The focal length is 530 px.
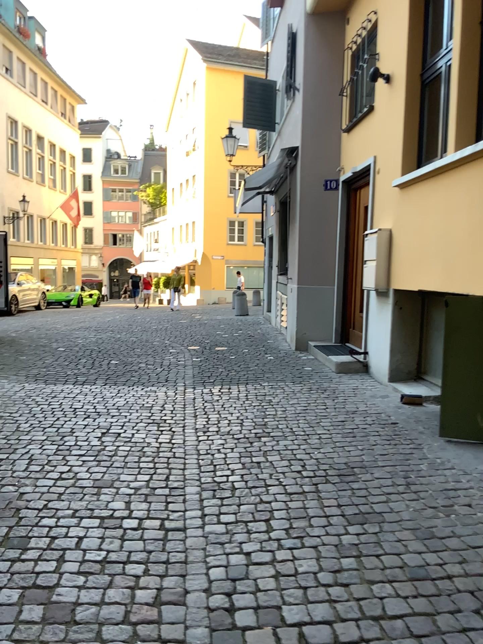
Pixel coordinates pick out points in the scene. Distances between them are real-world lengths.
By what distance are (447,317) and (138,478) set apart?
2.42 metres

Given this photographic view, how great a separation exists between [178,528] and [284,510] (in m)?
0.57

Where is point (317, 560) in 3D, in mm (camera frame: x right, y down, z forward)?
(331, 1066, 2314)

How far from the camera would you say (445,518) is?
2682 mm

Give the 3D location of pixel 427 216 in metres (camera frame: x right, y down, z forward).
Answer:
(1.58, -0.83, 4.52)

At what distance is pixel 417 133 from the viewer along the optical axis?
4.58 meters

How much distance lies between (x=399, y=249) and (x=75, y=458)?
3.29 m

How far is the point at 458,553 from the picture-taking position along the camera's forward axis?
7.74 ft

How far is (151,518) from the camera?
2.70 m

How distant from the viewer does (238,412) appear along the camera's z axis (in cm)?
473

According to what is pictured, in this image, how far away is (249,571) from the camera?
225 cm

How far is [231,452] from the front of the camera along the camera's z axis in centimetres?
369

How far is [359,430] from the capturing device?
4137mm

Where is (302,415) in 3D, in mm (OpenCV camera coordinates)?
(529, 863, 4605)

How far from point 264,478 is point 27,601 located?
1.56 m

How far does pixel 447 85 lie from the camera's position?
166 inches

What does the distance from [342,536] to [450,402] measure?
174 centimetres

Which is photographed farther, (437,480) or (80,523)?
(437,480)

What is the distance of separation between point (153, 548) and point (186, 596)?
0.38m
